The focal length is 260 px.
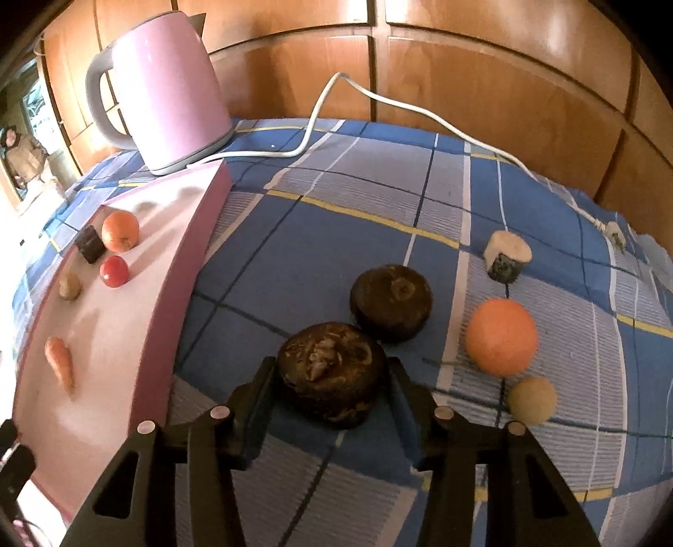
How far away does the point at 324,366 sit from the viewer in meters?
0.101

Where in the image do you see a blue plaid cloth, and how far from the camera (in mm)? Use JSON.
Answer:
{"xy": [337, 211], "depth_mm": 197}

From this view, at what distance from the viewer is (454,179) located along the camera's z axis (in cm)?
22.5

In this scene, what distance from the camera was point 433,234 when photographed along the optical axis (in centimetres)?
18.2

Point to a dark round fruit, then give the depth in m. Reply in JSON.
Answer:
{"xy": [332, 375], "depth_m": 0.100}

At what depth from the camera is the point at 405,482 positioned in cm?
9.3

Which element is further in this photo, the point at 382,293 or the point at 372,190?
the point at 372,190

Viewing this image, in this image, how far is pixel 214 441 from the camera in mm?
61

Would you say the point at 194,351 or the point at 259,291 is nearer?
the point at 194,351

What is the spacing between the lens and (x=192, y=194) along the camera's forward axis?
22.4cm

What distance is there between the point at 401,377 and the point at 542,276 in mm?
157

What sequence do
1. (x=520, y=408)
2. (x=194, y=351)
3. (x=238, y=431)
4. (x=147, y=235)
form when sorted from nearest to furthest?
(x=238, y=431)
(x=520, y=408)
(x=194, y=351)
(x=147, y=235)

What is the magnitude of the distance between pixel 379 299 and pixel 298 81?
394 millimetres

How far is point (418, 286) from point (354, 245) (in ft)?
0.203

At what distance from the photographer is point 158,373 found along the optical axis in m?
0.106

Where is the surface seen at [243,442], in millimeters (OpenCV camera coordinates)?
(-27, 45, 65)

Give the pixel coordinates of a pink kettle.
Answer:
(164, 88)

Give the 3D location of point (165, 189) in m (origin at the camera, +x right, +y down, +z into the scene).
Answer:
(-0.178, -0.112, 0.218)

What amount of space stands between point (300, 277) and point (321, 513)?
0.437 ft

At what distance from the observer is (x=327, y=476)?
0.317 ft
